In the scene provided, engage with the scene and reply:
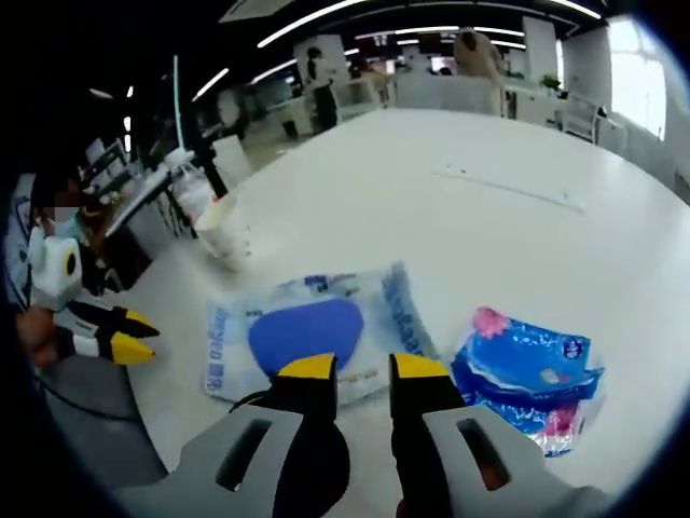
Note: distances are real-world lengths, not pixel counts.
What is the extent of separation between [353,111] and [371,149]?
2.106 m

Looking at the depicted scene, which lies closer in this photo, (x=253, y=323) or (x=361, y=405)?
(x=361, y=405)

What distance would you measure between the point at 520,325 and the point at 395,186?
271 millimetres

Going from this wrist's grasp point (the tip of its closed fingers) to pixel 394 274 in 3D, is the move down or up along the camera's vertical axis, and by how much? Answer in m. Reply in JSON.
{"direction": "up", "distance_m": 0.037}

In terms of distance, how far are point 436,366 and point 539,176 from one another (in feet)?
1.377

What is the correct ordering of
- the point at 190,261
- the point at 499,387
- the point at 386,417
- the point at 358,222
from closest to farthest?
1. the point at 499,387
2. the point at 386,417
3. the point at 358,222
4. the point at 190,261

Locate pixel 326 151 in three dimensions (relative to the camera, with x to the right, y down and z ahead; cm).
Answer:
(-7.4, -26.7, 55.4)

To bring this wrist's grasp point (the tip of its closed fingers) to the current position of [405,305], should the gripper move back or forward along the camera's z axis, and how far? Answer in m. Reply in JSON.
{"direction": "forward", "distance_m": 0.037}

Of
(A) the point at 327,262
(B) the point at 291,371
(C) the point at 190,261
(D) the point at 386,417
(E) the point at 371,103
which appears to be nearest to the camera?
(B) the point at 291,371

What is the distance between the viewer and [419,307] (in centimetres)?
19.2

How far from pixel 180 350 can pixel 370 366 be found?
23.2 centimetres

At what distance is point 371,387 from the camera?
13.8 centimetres

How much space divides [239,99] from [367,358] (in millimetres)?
5164

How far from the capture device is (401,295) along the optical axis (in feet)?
0.572

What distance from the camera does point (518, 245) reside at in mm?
212

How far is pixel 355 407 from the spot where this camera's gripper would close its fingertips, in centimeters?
6.0

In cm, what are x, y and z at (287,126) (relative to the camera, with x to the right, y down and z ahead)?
(-131.9, -249.5, 387.5)

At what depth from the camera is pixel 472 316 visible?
0.564 ft

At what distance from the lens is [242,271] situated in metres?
0.277

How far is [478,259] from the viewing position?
0.213 metres

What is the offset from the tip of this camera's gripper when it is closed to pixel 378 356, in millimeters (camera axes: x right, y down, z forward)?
(7, 19, 26)

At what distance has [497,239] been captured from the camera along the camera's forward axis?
8.89 inches

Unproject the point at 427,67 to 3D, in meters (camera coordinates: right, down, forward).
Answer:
(1.028, -2.622, 2.305)

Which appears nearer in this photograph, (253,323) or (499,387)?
(499,387)

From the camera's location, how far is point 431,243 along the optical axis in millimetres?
244

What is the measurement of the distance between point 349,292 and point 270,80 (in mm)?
5096

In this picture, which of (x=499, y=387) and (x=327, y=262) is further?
(x=327, y=262)
